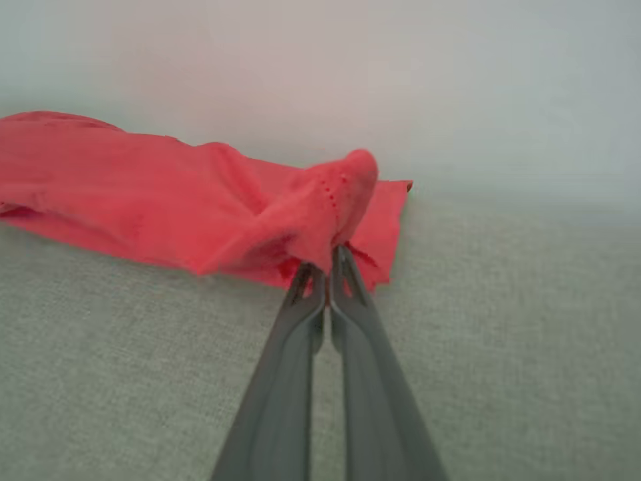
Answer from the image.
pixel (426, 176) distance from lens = 16.0 inches
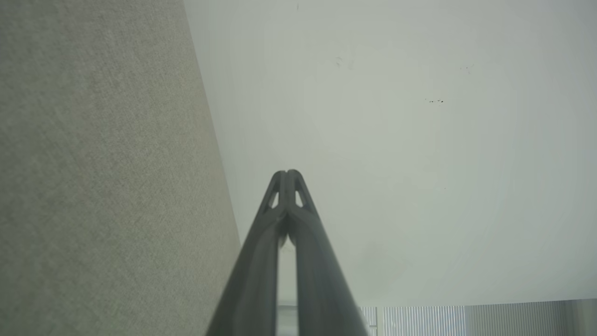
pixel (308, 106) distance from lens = 23.2 inches
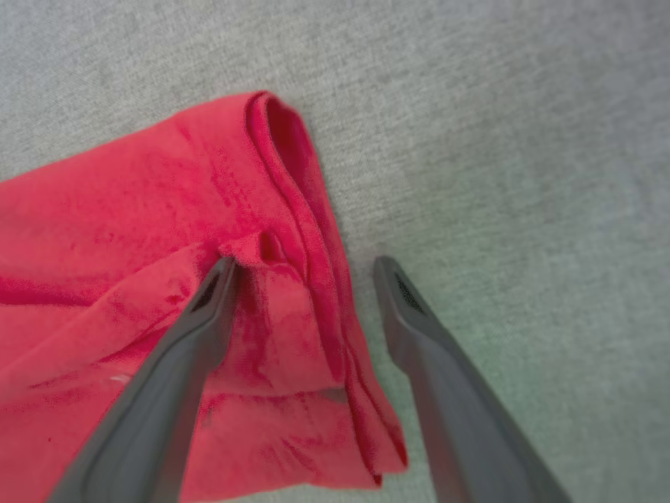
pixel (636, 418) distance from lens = 3.7 inches
